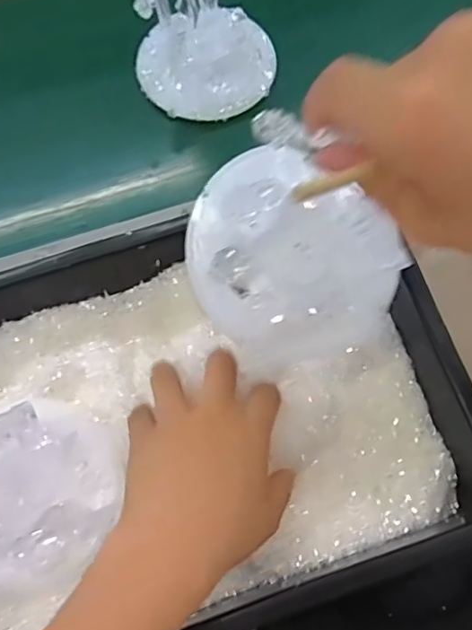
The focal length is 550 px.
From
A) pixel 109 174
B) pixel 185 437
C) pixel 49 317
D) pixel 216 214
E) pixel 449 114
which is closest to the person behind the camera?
pixel 449 114

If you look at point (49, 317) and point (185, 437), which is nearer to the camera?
point (185, 437)

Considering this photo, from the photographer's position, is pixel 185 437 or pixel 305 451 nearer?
pixel 185 437

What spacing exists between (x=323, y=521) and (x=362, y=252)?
186mm

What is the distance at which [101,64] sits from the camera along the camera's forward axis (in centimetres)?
88.8

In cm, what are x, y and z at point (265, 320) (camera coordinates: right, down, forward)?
(1.9, 0.5, 34.5)

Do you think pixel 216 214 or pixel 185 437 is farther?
pixel 216 214

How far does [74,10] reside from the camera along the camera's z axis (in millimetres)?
826

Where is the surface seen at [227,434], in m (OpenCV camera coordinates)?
(-0.005, 0.071, 0.318)

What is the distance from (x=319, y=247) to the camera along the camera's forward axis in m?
0.342

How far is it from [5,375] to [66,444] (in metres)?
0.075

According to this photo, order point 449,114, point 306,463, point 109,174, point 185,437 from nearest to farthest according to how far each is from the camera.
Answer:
point 449,114
point 185,437
point 306,463
point 109,174

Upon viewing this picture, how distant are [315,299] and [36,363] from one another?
211mm

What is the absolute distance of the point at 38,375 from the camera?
0.409 m

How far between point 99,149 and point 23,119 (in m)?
0.115

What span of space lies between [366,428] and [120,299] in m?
0.211

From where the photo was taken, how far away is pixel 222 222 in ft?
1.128

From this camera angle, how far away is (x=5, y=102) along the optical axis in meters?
0.888

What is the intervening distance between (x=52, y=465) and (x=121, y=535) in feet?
0.399

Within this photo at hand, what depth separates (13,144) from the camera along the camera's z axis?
92.9cm

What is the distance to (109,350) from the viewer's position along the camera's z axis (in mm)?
421

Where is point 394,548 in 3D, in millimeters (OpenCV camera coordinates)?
(109, 161, 355)

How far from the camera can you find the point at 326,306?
34.6 centimetres
